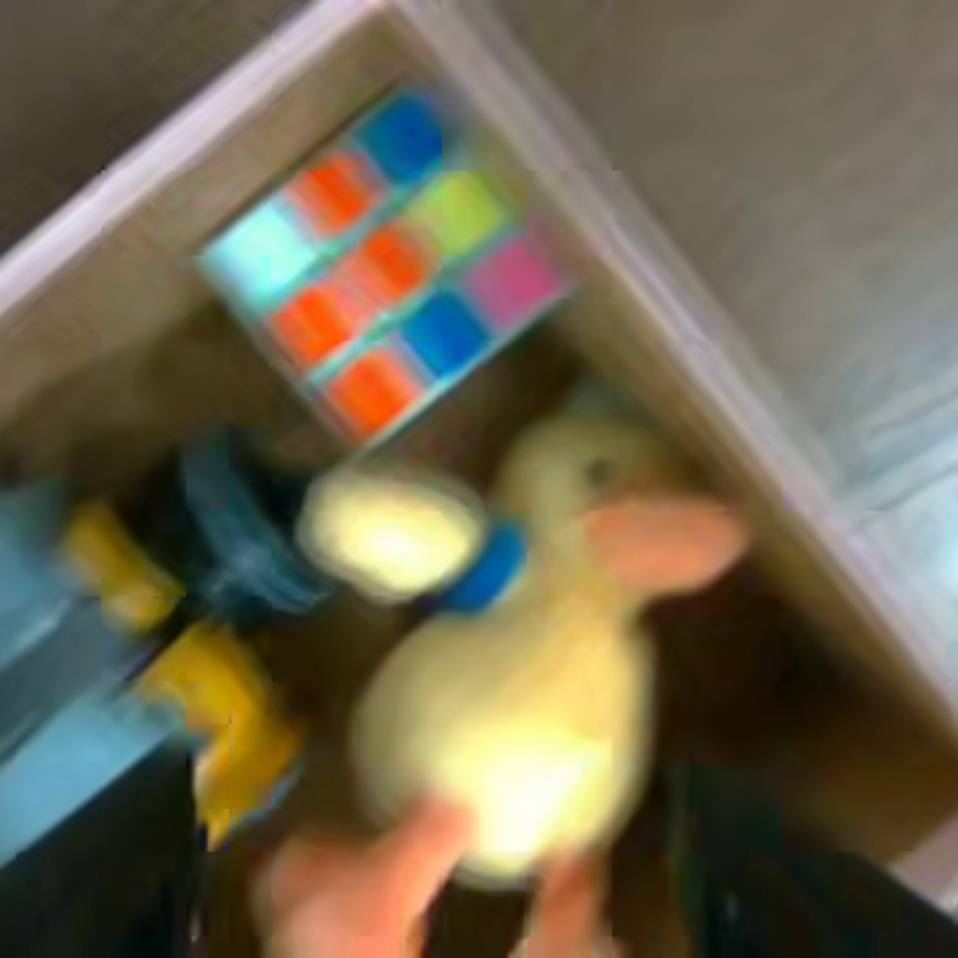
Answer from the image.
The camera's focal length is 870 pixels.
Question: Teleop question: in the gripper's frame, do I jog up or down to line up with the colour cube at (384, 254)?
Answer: Up

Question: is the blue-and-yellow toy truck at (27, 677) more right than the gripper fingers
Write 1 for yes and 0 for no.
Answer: 0

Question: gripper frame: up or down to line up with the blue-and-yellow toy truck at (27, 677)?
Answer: Down

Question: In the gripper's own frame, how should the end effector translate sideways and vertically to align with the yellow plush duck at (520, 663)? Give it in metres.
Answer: Right: 0.016 m; down: 0.044 m

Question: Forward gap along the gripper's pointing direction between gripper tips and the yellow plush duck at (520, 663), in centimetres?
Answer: ~7.8 cm

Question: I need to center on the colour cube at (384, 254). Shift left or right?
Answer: Left

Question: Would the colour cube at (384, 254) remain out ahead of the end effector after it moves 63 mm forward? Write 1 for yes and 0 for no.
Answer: 1

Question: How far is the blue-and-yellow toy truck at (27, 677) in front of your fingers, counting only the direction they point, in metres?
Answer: ~0.071 m

